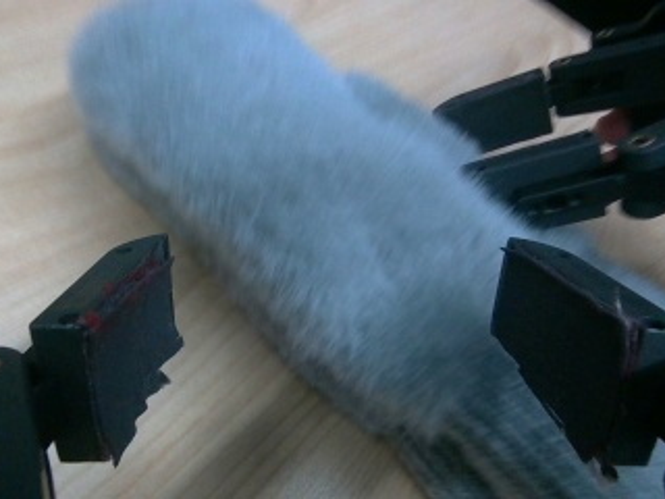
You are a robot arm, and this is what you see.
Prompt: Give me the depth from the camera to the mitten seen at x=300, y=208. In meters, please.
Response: 0.134 meters

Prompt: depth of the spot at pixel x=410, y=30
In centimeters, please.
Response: 28.0 centimeters

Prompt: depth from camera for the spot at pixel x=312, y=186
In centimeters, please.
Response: 13.5 centimeters

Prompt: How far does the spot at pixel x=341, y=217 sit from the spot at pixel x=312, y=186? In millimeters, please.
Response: 13 millimeters

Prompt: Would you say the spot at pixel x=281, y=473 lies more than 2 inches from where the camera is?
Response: Yes

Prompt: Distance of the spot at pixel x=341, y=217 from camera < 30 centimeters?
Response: Yes

